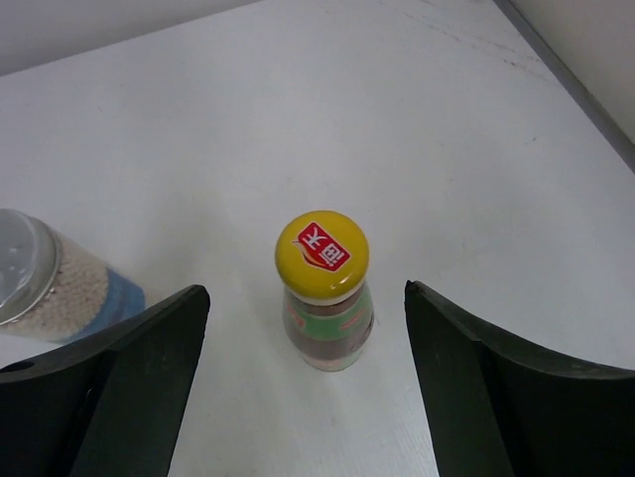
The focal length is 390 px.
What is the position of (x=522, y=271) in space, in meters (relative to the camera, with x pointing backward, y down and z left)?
(-0.319, 0.025, -0.166)

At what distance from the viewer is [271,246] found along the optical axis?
337 millimetres

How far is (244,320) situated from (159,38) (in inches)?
13.42

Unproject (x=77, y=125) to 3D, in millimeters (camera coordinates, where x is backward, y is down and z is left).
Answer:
(-397, -118, 248)

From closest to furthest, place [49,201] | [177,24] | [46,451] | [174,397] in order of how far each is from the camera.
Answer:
1. [46,451]
2. [174,397]
3. [49,201]
4. [177,24]

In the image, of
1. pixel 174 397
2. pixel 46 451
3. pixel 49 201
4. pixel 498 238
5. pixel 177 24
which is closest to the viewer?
pixel 46 451

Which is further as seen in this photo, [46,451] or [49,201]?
[49,201]

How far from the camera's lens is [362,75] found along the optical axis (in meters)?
0.404

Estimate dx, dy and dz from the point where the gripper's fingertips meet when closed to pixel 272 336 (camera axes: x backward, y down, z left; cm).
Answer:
(-15.9, 5.5, 3.2)

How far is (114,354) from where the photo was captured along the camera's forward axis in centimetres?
8.4

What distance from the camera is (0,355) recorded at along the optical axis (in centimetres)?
31.2

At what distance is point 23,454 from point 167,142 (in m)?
0.363

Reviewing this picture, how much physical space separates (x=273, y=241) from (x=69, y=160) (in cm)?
22.5

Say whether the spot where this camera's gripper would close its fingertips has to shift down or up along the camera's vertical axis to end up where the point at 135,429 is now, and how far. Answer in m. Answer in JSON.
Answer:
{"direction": "down", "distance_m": 0.025}

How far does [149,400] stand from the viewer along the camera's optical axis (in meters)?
0.099

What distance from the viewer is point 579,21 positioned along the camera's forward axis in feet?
1.231

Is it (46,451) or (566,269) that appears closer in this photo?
(46,451)

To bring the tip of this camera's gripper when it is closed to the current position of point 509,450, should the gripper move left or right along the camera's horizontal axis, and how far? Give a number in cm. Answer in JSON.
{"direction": "right", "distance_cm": 3.9}

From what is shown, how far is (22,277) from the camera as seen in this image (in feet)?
0.582

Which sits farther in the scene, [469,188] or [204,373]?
[469,188]

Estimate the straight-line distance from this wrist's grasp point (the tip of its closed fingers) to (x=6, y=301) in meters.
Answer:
0.139

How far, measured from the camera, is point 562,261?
321mm

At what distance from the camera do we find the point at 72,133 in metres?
0.394

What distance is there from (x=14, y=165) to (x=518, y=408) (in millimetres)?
472

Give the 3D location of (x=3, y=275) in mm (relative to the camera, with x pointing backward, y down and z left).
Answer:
(-177, 16, 145)

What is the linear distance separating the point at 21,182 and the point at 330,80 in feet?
1.050

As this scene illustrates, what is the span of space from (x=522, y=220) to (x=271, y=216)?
218 millimetres
